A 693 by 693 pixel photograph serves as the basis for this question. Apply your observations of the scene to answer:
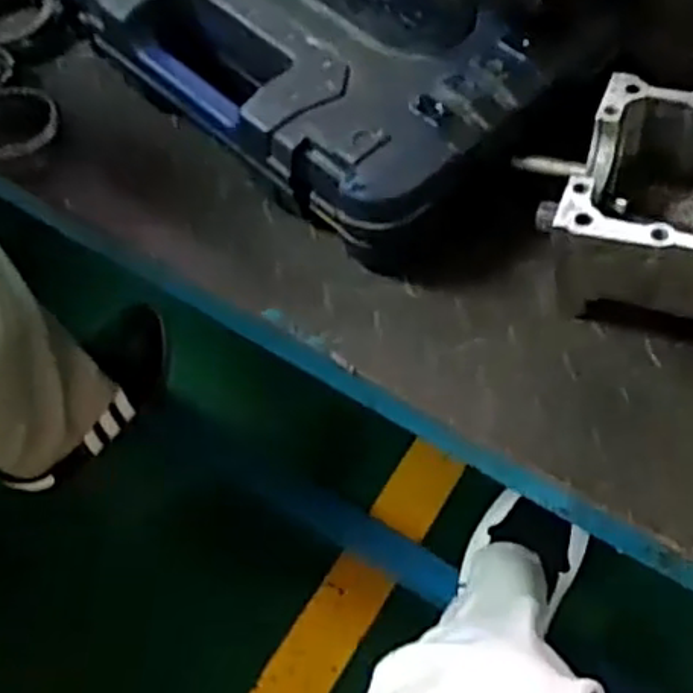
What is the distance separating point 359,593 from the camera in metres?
1.139

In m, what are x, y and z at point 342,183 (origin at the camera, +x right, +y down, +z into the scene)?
(-0.002, -0.100, 0.537)

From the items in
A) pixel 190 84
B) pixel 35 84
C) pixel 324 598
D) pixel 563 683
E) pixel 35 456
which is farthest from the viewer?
pixel 324 598

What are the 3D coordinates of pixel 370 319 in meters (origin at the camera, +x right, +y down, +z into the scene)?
(0.016, -0.018, 0.574)

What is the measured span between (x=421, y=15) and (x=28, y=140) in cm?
29.5

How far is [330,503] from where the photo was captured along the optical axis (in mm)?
1140

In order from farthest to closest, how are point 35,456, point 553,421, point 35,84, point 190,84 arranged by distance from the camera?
point 35,456, point 35,84, point 190,84, point 553,421

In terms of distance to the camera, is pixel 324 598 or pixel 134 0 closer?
pixel 134 0

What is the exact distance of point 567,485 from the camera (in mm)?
512

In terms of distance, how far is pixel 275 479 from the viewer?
1122 mm

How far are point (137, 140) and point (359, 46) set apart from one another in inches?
7.29

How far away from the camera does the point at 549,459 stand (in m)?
0.521

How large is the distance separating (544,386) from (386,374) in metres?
0.100

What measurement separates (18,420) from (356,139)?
1.732ft

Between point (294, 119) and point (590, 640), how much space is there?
873mm

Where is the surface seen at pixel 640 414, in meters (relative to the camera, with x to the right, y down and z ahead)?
(0.181, 0.042, 0.529)

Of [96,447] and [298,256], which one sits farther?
[96,447]

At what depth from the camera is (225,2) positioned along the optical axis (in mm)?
612

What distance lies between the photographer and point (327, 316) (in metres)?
0.579

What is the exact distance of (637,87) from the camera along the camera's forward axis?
53.9 cm

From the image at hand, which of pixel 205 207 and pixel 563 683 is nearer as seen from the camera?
pixel 563 683

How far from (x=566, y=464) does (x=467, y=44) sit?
29.1 centimetres

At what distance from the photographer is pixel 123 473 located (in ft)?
3.409
